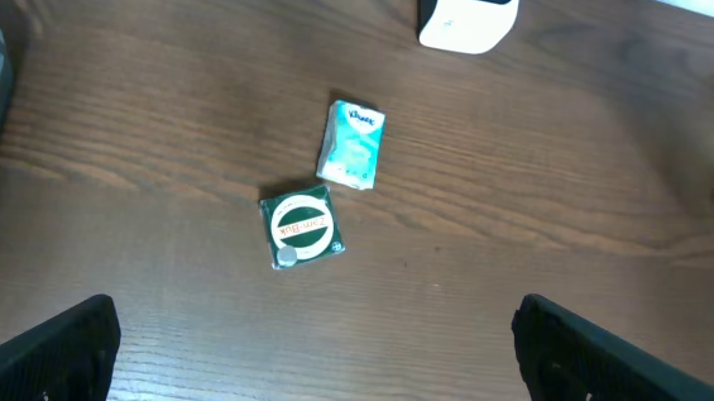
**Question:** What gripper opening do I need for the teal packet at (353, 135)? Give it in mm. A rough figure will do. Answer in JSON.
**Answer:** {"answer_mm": 52}

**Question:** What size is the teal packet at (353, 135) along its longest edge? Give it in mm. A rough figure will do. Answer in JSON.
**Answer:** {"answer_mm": 76}

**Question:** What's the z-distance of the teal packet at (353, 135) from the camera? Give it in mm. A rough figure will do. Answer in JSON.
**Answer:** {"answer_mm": 381}

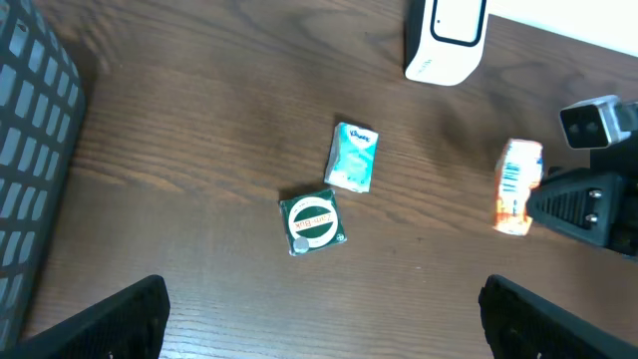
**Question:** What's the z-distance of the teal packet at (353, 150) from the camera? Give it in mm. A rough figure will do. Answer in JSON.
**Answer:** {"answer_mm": 381}

